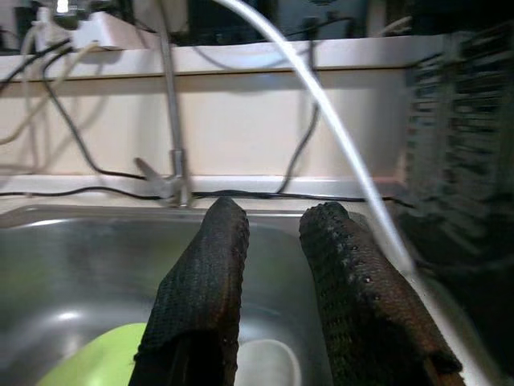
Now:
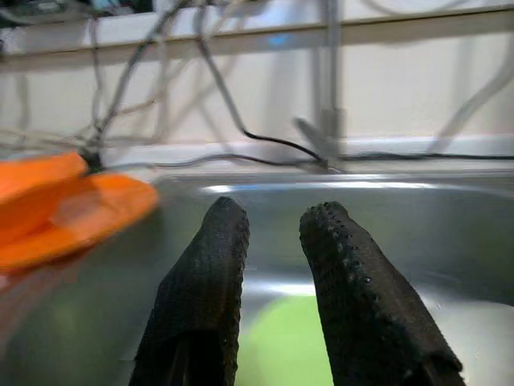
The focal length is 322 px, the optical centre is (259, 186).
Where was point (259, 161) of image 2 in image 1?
[126, 194]
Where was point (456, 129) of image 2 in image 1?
[294, 171]
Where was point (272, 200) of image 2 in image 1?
[118, 232]
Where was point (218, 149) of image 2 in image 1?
[94, 181]
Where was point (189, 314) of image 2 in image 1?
on the gripper
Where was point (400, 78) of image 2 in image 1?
[243, 123]
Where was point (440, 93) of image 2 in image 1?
[279, 138]
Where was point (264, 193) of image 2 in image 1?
[110, 225]
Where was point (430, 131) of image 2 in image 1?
[273, 172]
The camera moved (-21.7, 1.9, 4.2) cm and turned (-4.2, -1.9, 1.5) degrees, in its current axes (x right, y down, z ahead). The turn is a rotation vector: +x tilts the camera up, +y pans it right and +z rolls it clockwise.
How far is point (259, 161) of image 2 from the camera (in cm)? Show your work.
In image 1: (126, 194)
Lens distortion: small
Without the rotation = (126, 194) rotated by (4.2, 1.9, -1.5) degrees = (138, 174)
Disparity in x = 138 − 259 = -121 px
Pixels from centre = 138 − 259 = -121 px
Depth = (focal length × move right − pixels from centre × move ahead) ÷ disparity = (322 × (-21.7) − (-121) × 4.2) ÷ (-121) = (-6987.4 − (-508.2)) ÷ (-121) = -6479.2 ÷ (-121) = 53.5 cm
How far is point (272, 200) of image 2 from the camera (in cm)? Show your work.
In image 1: (118, 232)
Lens distortion: small
Without the rotation = (118, 232) rotated by (4.2, 1.9, -1.5) degrees = (133, 211)
Disparity in x = 133 − 272 = -139 px
Pixels from centre = 133 − 259 = -126 px
Depth = (focal length × move right − pixels from centre × move ahead) ÷ disparity = (322 × (-21.7) − (-126) × 4.2) ÷ (-139) = (-6987.4 − (-529.2)) ÷ (-139) = -6458.2 ÷ (-139) = 46.5 cm
